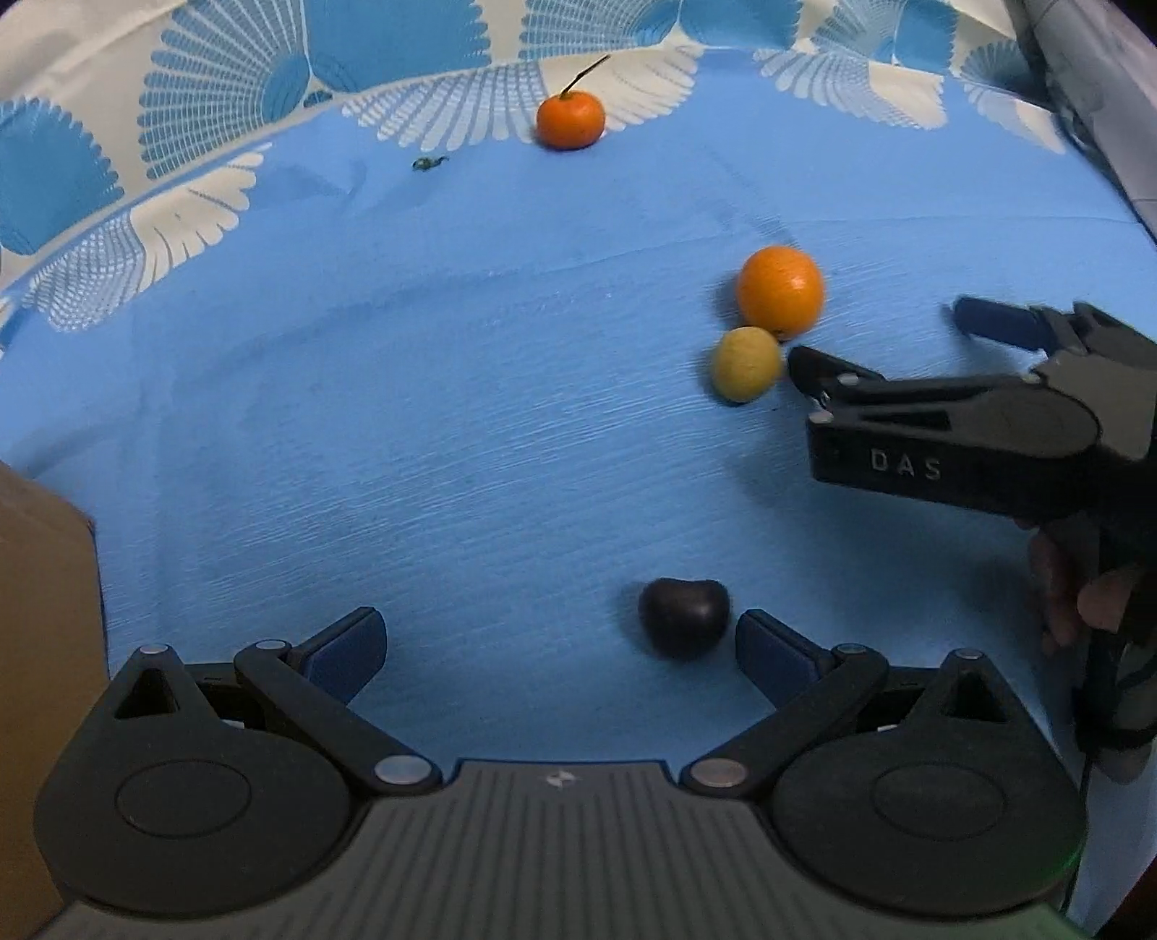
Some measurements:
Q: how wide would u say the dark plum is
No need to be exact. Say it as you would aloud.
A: one inch
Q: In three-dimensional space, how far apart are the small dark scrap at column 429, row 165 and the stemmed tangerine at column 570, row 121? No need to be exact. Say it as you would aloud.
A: three inches
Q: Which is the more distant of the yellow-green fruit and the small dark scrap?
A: the small dark scrap
